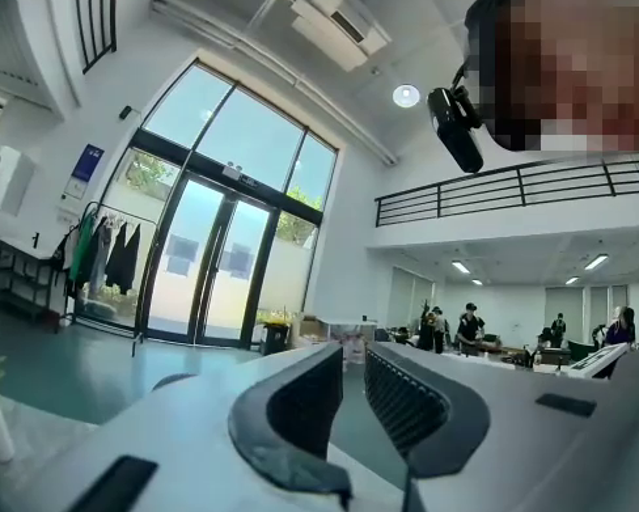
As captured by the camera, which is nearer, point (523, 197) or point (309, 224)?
point (523, 197)

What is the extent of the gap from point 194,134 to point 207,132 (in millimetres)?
212

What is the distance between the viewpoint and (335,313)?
388.3 cm

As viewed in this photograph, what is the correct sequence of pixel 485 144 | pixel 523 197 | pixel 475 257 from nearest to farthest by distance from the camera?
1. pixel 523 197
2. pixel 485 144
3. pixel 475 257

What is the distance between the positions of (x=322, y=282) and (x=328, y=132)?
3.159m

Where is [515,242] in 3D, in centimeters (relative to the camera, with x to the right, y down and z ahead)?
(349.8, -21.3, 251.3)

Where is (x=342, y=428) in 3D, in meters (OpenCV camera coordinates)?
(0.147, 1.562, 1.453)

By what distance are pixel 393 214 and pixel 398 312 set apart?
292.3 cm

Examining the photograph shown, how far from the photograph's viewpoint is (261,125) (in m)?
3.256

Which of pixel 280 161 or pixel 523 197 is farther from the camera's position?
pixel 280 161

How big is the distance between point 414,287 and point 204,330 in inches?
226.10

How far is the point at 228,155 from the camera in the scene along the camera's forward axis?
2945mm

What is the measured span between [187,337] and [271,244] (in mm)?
1952

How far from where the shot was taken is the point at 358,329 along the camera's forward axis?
3.589m

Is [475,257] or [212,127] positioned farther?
[475,257]

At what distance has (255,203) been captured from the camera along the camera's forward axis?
3.268 meters

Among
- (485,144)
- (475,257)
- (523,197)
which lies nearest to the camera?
(523,197)

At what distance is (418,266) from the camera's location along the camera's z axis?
19.172 ft

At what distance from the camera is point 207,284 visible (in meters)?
2.811

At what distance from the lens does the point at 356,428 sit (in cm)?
144.9

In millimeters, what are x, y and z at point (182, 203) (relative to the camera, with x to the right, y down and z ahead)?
(-2006, -732, 2605)

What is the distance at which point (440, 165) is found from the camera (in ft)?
11.458

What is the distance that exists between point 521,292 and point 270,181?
785.9 centimetres
